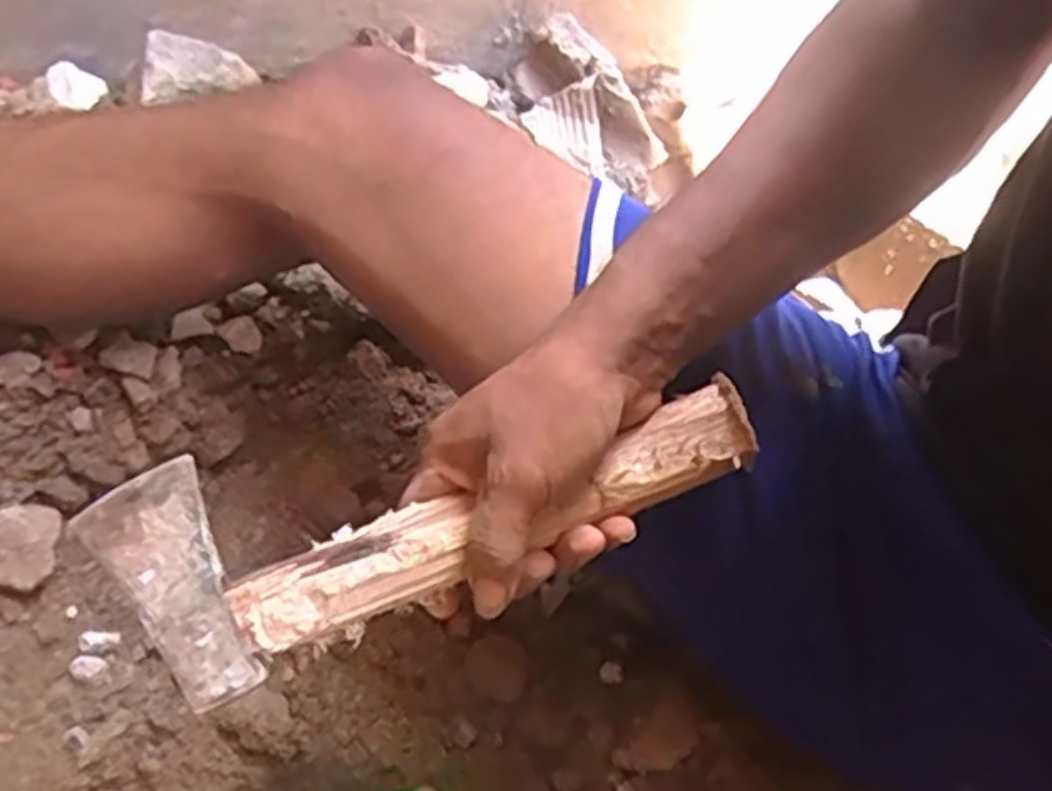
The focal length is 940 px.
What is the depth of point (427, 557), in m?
0.395
